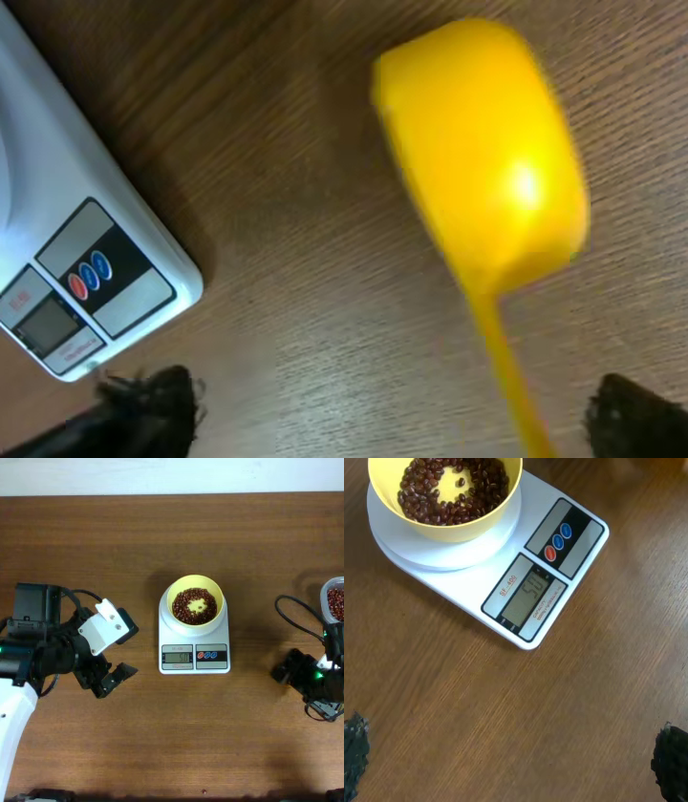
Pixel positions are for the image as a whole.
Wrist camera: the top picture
What is the depth gap between the gripper fingertips and the scale at (73,274), along the approach direction only?
=> 10.9 centimetres in the pointing direction.
State the lateral offset of the scale at (73,274) with respect to the gripper tips.
=> Best guess: 16.1 centimetres to the left.
